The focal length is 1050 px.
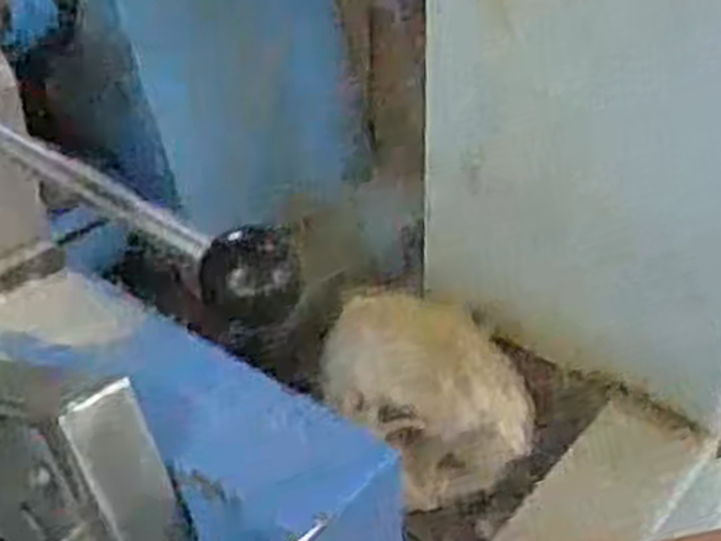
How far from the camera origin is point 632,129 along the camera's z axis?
0.412m

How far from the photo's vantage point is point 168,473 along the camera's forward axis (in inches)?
12.78

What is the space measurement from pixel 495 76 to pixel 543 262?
87 millimetres

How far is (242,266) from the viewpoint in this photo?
0.942 ft

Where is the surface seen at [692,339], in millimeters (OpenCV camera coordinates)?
(139, 29, 433)

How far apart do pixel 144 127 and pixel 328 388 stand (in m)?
0.145

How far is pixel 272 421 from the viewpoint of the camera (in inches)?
13.34

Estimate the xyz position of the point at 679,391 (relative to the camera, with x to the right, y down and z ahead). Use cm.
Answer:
(13.7, 5.2, 44.8)

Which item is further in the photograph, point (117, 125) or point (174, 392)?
point (117, 125)

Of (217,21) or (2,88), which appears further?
(217,21)

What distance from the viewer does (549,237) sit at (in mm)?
460

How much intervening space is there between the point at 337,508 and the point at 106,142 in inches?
9.13

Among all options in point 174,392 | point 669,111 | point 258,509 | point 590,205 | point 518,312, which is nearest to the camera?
point 258,509

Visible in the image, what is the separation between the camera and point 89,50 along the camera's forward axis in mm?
463

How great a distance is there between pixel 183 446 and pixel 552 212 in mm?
200

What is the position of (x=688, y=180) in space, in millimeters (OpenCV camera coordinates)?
(128, -35, 403)

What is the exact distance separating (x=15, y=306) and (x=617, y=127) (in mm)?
240

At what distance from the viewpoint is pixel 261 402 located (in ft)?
1.130

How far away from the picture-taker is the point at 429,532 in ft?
1.382

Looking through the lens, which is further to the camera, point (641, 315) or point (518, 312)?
point (518, 312)

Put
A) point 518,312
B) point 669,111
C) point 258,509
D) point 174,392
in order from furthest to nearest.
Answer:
point 518,312
point 669,111
point 174,392
point 258,509

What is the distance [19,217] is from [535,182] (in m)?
0.209

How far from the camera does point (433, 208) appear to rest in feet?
1.637
